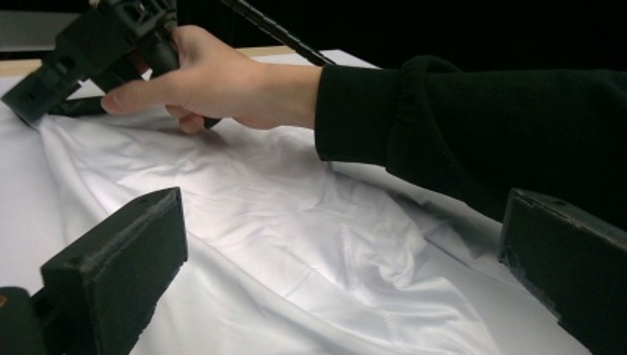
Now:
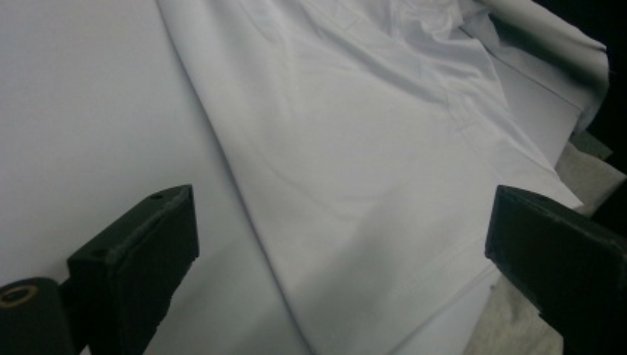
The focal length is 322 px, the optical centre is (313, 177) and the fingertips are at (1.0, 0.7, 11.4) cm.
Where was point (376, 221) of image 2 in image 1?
out of view
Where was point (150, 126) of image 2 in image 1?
out of view
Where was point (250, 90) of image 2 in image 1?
out of view
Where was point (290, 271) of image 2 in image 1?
out of view
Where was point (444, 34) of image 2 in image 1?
[406, 277]
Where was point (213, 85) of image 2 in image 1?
out of view
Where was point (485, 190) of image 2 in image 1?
out of view
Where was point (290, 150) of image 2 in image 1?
out of view
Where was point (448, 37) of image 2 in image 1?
[411, 281]
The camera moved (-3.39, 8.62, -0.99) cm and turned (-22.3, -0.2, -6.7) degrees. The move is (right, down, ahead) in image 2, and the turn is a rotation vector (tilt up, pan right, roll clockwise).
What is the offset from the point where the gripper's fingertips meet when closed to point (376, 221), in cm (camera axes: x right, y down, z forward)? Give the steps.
Same point in image 1: out of view, so can't triangulate
Depth by eye ≈ 14.5 cm
Right of the camera = (x − centre x) × depth ÷ focal length = (376 − 313) × 14.5 ÷ 322 = 2.8 cm
Down from the camera = (y − centre y) × depth ÷ focal length = (221 − 177) × 14.5 ÷ 322 = 2.0 cm
Offset = (right, down, depth) − fingertips = (2.8, 2.0, 14.5) − (1.0, 0.7, 11.4) = (1.8, 1.3, 3.1) cm
Between the fingers? no
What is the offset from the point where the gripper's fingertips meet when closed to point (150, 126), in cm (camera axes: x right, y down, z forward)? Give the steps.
Same point in image 1: out of view, so can't triangulate
Depth by eye ≈ 13.2 cm
Right of the camera = (x − centre x) × depth ÷ focal length = (150 − 313) × 13.2 ÷ 322 = -6.7 cm
Down from the camera = (y − centre y) × depth ÷ focal length = (126 − 177) × 13.2 ÷ 322 = -2.1 cm
Offset = (right, down, depth) − fingertips = (-6.7, -2.1, 13.2) − (1.0, 0.7, 11.4) = (-7.7, -2.8, 1.8) cm
Between the fingers? no
